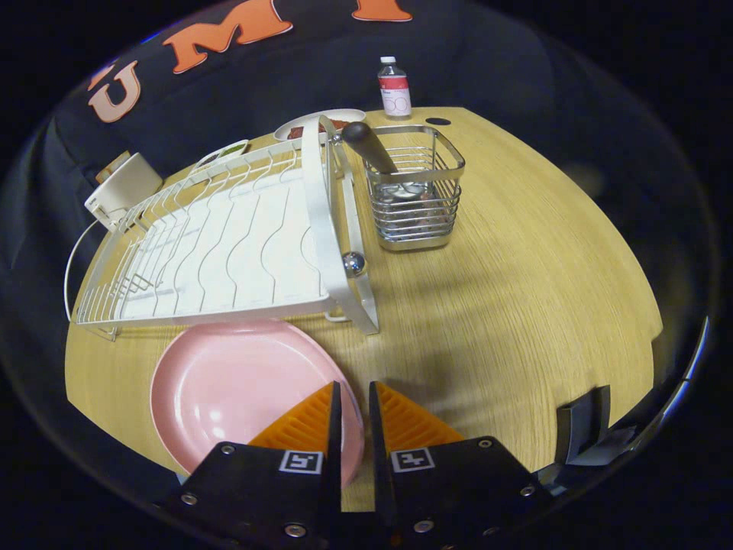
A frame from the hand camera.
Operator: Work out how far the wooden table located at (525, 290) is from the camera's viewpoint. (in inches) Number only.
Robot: 7.5
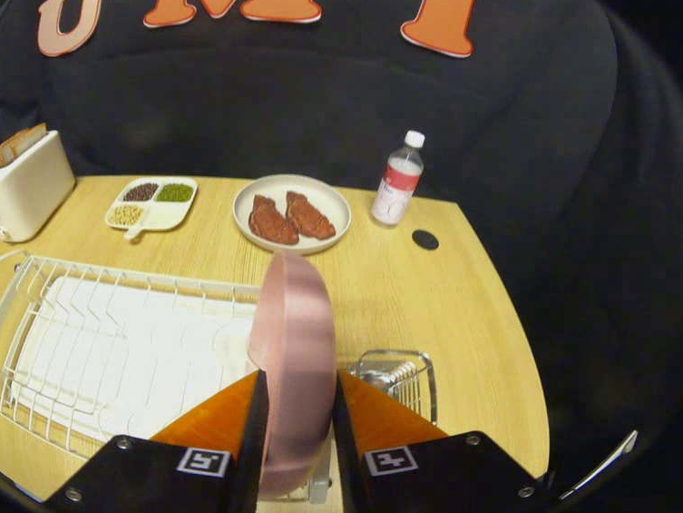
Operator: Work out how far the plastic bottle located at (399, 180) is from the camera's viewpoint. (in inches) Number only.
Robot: 17.0
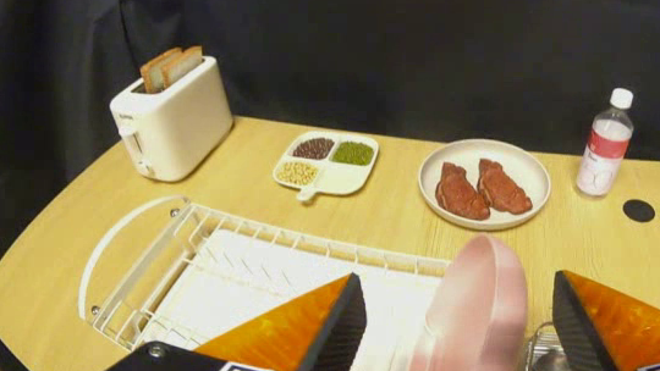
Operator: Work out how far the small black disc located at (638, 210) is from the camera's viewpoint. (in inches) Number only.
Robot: 17.2
